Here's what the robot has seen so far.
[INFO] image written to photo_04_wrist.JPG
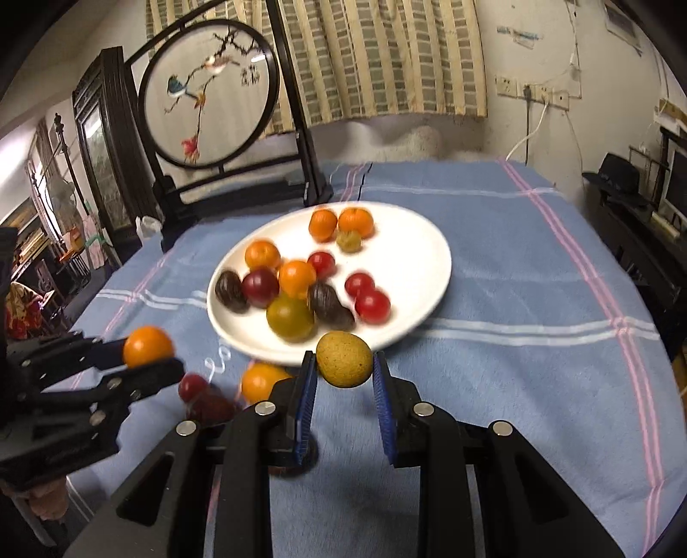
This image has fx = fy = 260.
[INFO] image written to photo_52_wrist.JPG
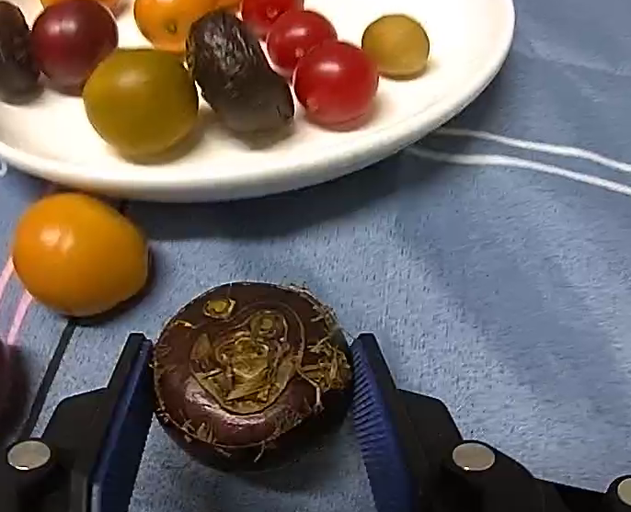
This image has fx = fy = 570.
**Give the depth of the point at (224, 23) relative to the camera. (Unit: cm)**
About 17.4 cm.

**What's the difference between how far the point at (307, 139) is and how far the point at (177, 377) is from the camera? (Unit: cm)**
About 9.4 cm.

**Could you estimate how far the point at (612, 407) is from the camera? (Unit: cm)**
About 14.3 cm.

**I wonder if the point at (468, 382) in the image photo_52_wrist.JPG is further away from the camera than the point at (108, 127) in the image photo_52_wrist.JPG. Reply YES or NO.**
NO.

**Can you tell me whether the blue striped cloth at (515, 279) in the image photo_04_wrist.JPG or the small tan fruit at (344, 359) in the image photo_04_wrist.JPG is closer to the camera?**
The small tan fruit.

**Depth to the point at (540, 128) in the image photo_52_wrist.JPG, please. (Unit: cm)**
About 21.1 cm.

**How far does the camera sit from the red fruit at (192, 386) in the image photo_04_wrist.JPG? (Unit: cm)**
About 18.3 cm.

